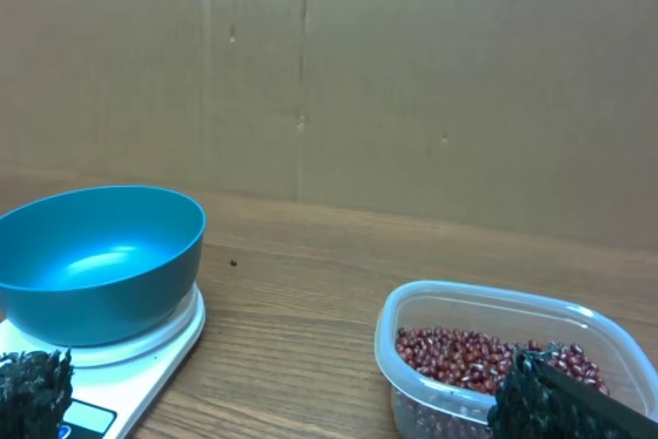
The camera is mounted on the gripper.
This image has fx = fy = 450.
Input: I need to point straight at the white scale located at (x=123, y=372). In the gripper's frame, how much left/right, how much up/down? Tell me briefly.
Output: Move 0.118 meters to the left and 0.160 meters down.
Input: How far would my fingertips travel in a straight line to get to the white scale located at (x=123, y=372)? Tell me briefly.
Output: 0.258 meters away.
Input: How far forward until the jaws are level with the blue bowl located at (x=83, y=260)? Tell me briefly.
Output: Around 0.271 meters to go.
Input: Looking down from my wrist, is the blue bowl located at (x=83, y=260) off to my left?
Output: Yes.
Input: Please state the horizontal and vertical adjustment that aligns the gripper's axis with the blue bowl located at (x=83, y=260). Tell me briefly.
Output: Go 0.186 meters to the left and 0.133 meters down.
